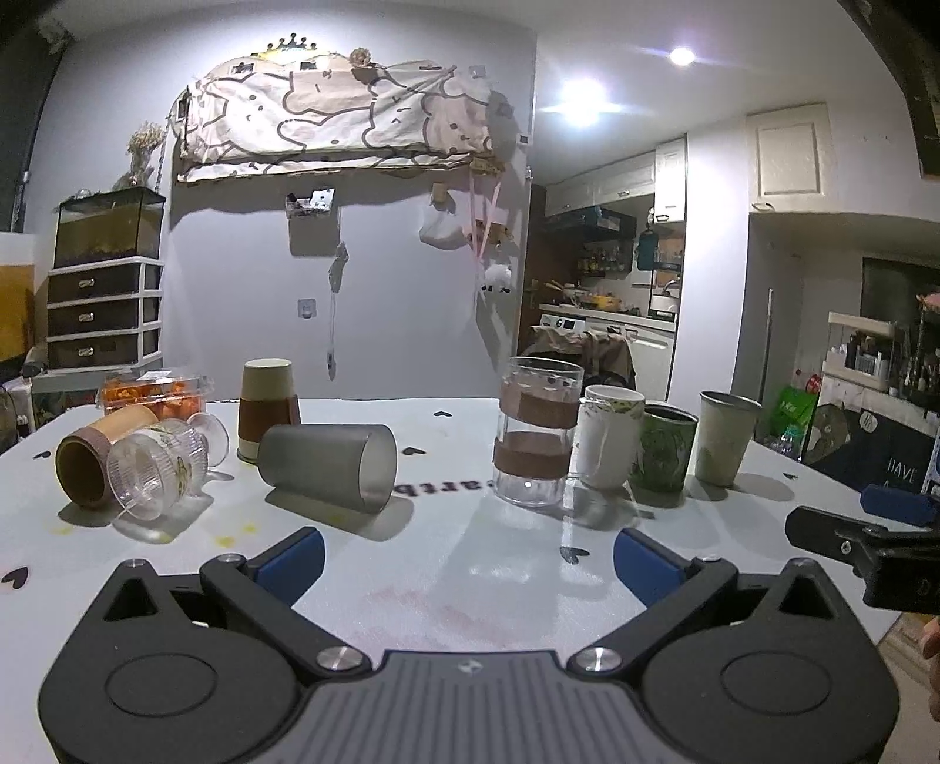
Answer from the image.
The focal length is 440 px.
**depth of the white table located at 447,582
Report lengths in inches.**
11.1 inches

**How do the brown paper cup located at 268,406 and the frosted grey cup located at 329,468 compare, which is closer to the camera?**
the frosted grey cup

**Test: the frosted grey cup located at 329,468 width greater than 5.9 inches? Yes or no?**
no

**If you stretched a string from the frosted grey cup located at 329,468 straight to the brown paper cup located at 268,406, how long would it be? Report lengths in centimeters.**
14.7 centimeters

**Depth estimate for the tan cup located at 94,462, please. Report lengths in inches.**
11.3 inches

